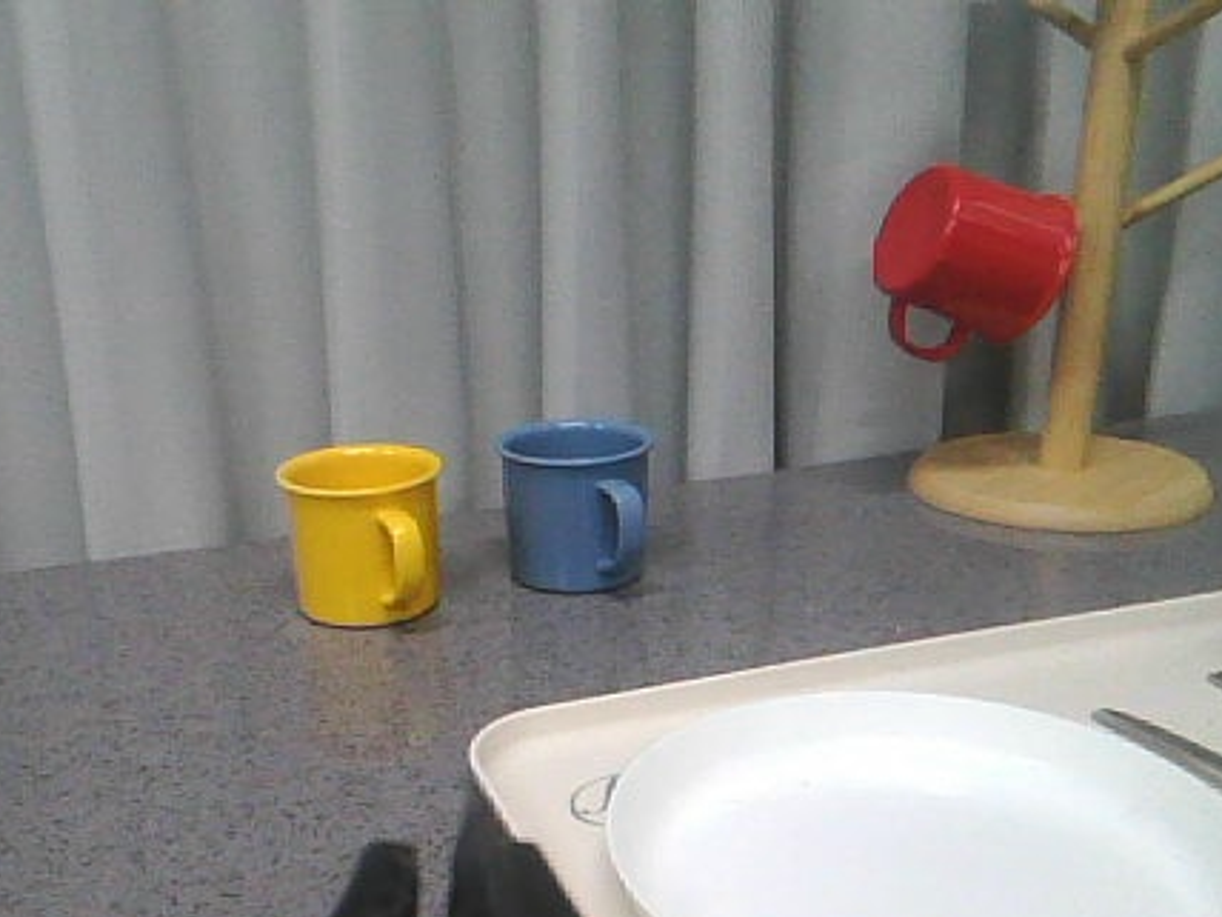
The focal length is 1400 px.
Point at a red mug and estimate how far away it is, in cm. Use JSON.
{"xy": [975, 249], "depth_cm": 67.4}
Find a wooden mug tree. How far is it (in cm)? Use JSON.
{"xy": [1069, 478], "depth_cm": 75.5}
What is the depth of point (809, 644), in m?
0.60
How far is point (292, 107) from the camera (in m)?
0.72
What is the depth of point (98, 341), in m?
0.71
